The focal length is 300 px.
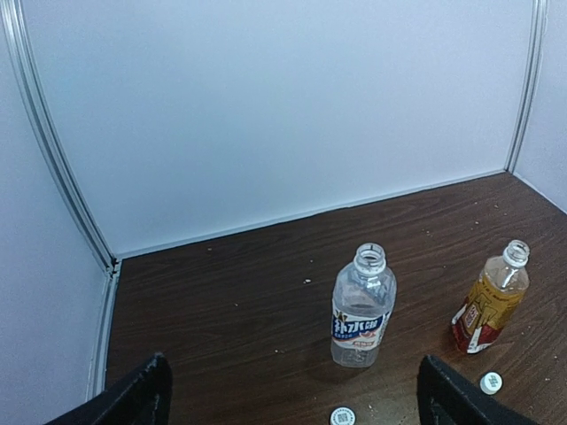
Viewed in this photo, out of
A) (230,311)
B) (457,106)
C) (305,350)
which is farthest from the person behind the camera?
(457,106)

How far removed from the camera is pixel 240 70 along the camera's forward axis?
47.1 cm

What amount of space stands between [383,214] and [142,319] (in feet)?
1.729

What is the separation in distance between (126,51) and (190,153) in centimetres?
22.7

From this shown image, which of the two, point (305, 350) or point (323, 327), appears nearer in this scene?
point (305, 350)

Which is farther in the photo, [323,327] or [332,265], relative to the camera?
[332,265]

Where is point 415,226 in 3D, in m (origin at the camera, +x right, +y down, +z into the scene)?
(0.265, 0.010, 0.596)

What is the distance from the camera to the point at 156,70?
1.404ft

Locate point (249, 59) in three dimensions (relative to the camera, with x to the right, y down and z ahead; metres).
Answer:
(-0.073, -0.282, 0.464)

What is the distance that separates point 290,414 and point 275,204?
0.428m

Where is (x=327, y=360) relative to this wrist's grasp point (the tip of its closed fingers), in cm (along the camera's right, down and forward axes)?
(4.9, 14.0, 28.7)

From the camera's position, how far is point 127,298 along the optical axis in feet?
1.600

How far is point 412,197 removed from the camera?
2.226 feet

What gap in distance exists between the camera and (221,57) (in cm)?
45.0

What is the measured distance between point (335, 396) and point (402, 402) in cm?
8.9

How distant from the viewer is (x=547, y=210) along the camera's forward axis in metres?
0.600

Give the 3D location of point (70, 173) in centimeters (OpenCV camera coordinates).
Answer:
(-43.0, -9.3, 46.6)

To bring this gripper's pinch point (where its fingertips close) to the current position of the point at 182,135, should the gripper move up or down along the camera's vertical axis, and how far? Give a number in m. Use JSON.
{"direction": "up", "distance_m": 0.210}

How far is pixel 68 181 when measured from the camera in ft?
1.520

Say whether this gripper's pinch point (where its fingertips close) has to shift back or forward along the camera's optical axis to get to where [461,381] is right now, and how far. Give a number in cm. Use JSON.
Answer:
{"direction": "back", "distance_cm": 2.4}

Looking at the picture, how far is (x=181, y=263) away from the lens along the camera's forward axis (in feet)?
1.832

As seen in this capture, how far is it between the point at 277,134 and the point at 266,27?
0.675 feet

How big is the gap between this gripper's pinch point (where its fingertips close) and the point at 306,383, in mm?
308

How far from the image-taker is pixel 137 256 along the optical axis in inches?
22.88

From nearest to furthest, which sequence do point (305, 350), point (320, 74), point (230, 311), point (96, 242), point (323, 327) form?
point (305, 350) → point (323, 327) → point (230, 311) → point (320, 74) → point (96, 242)

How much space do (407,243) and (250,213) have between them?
33.3 centimetres
